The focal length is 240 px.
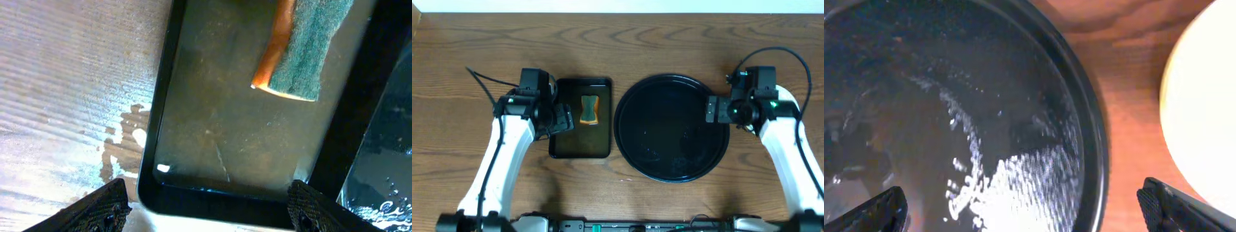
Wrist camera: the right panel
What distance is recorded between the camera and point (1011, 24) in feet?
0.667

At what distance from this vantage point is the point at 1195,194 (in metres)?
0.202

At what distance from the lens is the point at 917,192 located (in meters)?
0.221

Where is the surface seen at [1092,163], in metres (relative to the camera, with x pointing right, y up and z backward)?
(0.052, -0.040, -0.202)

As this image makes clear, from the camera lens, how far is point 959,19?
20.8 centimetres

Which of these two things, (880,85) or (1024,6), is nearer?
(1024,6)

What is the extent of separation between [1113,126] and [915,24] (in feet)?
0.657

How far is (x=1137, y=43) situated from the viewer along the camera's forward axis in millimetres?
200

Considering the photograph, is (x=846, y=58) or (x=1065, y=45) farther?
(x=846, y=58)

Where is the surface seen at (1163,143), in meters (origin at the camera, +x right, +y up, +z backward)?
(0.110, -0.022, -0.202)

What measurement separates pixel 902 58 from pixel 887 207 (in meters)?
0.175

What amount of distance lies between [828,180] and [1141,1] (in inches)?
13.31

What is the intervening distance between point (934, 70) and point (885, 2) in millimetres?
79

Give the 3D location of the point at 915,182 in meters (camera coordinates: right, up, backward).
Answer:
(-0.109, -0.064, -0.220)

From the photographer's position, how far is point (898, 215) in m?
0.088

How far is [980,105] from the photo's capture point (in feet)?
0.694

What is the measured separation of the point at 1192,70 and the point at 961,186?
21.7 centimetres

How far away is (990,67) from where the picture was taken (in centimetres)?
20.9

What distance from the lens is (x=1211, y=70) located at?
190mm

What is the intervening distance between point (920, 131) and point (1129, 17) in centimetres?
20.9
